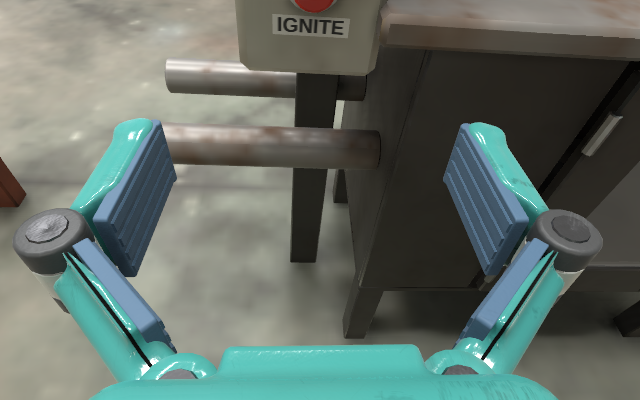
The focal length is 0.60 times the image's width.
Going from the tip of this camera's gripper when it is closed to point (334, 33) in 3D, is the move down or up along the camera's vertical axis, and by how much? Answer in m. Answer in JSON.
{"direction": "up", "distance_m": 0.084}

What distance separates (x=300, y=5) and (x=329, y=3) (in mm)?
16

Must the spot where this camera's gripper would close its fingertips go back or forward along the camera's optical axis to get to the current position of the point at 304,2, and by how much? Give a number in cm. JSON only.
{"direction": "forward", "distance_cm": 7.7}

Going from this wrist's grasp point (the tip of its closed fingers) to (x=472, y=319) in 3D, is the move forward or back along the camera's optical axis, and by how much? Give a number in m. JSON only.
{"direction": "back", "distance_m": 0.055}

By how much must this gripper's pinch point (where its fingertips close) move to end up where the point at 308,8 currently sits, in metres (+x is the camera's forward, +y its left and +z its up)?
(0.079, 0.004, 0.087)

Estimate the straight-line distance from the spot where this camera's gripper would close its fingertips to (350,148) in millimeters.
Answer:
278

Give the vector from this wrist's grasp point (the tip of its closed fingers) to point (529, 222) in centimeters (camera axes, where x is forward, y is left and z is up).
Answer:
(-3.2, -5.8, -2.3)

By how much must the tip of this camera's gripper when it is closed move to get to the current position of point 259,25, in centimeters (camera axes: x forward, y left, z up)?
(9.9, 3.4, 8.7)

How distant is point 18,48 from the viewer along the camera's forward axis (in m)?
1.164

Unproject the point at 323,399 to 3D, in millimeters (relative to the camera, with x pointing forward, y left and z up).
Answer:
(53, 0, -27)

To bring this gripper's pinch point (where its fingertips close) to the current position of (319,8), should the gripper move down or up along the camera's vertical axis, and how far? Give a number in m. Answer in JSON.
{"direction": "up", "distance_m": 0.087}

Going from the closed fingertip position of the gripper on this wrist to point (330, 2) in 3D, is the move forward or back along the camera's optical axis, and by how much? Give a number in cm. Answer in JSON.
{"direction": "forward", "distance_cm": 7.8}

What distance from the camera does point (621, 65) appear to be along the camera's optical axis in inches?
11.26

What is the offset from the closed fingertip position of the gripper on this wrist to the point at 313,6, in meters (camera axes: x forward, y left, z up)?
(0.078, 0.001, 0.088)

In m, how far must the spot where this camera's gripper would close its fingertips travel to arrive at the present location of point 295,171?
0.431

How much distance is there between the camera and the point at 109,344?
0.078 meters

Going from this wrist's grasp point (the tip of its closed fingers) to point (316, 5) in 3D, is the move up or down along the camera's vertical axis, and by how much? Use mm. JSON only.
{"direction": "up", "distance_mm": 89}

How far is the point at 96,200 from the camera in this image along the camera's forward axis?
97 mm
